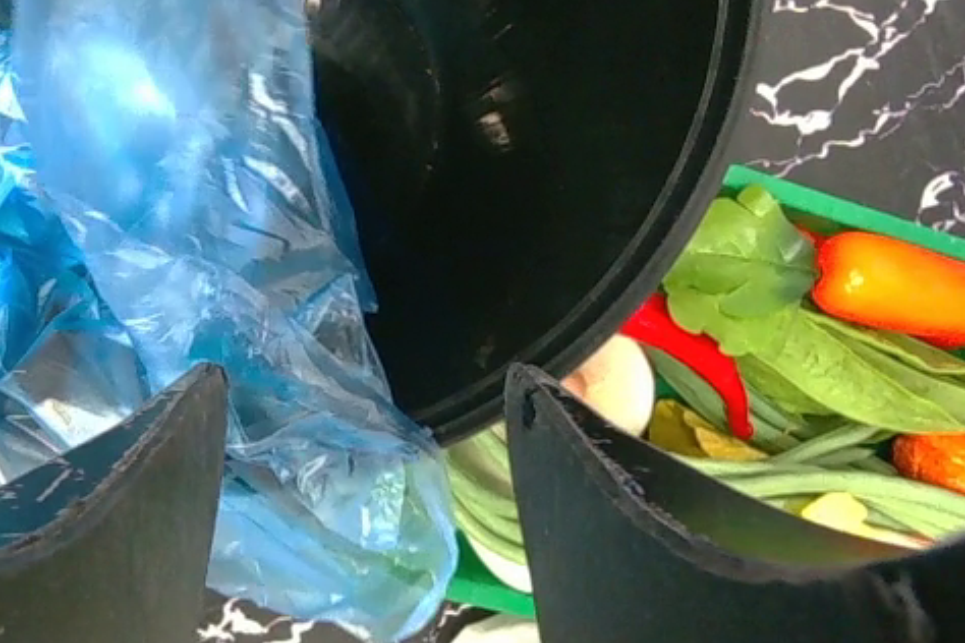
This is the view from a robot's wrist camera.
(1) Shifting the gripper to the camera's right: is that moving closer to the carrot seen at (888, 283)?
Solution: yes
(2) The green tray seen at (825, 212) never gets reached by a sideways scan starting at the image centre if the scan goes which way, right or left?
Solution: left
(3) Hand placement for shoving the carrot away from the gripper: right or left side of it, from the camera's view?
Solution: left
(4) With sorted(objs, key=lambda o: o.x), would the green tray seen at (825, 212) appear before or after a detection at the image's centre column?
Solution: after
